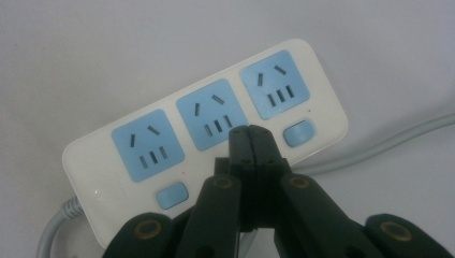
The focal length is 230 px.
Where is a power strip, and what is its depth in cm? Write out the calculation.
Location: (140, 163)
Opposite edges: (80, 199), (328, 84)
Apparent span = √((328 - 80)² + (199 - 84)²) = 273 px
True span ≈ 16.3 cm
Distance = focal length · true span / apparent span = 230 · 16.3 / 273 = 13.7 cm
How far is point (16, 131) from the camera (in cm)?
16.3
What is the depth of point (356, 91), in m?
0.175
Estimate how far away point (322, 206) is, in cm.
6.0
